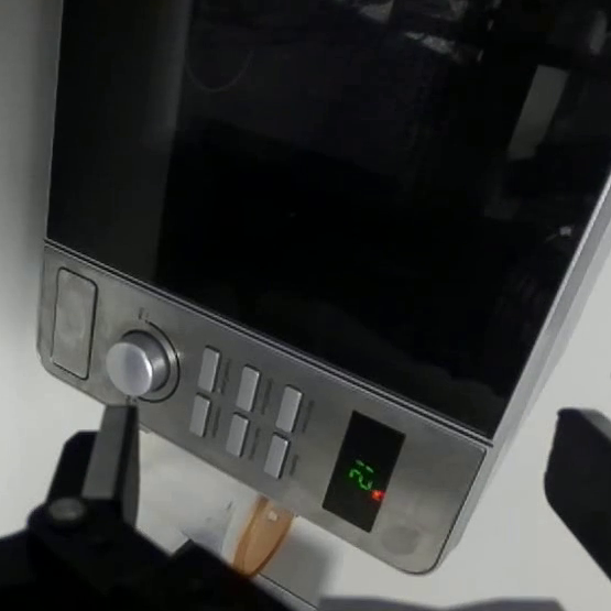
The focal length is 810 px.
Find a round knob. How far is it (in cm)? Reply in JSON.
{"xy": [139, 366], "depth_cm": 37.1}
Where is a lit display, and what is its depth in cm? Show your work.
Location: (363, 472)
Endpoints: (336, 463), (388, 481)
Apparent size = sqrt((388 - 336)^2 + (481 - 463)^2) = 55 px
Real size ≈ 2.2 cm
Depth = focal length * real size / apparent size = 810 * 2.2 / 55 = 32.4 cm
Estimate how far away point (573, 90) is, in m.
0.232
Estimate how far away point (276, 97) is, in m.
0.295
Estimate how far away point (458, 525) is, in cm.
31.2
